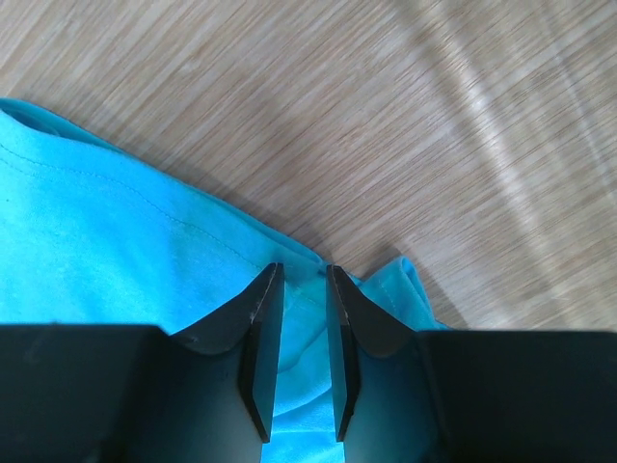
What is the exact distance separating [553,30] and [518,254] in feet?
0.25

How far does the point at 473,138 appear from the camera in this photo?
0.429ft

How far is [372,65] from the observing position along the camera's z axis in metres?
0.13

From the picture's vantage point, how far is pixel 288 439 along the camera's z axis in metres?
0.18

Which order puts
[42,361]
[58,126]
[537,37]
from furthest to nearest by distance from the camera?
[58,126]
[537,37]
[42,361]

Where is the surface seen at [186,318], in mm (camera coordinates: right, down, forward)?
(-54, 38, 163)

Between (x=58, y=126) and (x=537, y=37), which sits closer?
(x=537, y=37)

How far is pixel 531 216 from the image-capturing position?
13.7 centimetres

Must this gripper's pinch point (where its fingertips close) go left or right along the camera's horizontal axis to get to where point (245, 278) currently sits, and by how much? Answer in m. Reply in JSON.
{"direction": "left", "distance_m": 0.024}

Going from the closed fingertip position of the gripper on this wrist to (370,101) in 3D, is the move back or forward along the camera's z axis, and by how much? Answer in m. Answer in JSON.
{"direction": "back", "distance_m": 0.018}

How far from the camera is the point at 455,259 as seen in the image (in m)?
0.15

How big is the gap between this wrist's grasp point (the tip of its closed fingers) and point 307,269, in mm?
3

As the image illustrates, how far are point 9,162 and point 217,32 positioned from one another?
0.310 feet

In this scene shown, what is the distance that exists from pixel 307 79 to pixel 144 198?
0.250 feet

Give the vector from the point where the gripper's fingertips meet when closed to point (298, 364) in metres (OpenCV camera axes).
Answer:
(-0.002, 0.042, 0.020)

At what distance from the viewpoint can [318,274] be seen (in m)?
0.15

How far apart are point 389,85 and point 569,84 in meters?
0.06

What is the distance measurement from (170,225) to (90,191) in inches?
1.30

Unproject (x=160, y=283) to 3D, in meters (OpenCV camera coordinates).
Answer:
(-0.063, 0.022, 0.158)

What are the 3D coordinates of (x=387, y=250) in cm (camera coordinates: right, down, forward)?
(3.0, 0.8, 14.9)

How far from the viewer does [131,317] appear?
16.5 cm

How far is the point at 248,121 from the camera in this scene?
0.14 meters

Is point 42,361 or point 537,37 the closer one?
point 42,361

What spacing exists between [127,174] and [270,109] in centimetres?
6.0

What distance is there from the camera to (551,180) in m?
0.13

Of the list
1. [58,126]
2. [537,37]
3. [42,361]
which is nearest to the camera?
[42,361]

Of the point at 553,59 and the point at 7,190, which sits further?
the point at 7,190
